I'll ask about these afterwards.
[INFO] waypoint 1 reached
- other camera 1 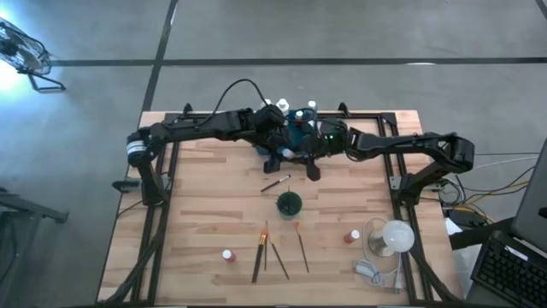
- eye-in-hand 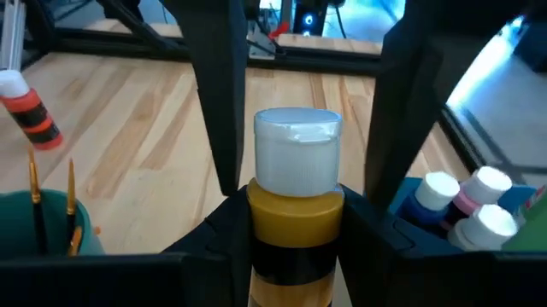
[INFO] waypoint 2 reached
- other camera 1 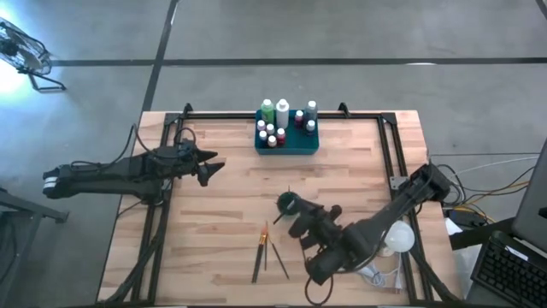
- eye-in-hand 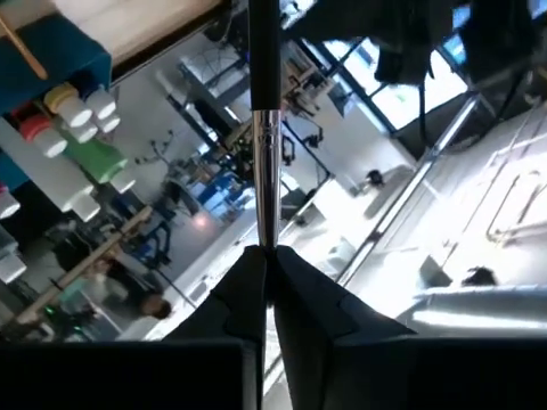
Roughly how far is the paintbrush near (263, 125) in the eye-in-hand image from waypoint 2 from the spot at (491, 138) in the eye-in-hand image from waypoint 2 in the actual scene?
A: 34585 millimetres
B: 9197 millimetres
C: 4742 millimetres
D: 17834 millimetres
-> C: 4742 millimetres
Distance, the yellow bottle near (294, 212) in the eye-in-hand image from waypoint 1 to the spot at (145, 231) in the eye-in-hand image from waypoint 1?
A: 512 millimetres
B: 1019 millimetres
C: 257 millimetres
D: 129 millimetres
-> C: 257 millimetres
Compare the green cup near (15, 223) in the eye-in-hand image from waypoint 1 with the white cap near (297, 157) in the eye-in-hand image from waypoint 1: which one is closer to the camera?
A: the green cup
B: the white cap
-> B: the white cap
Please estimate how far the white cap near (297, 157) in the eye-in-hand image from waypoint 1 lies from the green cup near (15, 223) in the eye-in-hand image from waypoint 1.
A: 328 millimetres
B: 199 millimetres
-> B: 199 millimetres
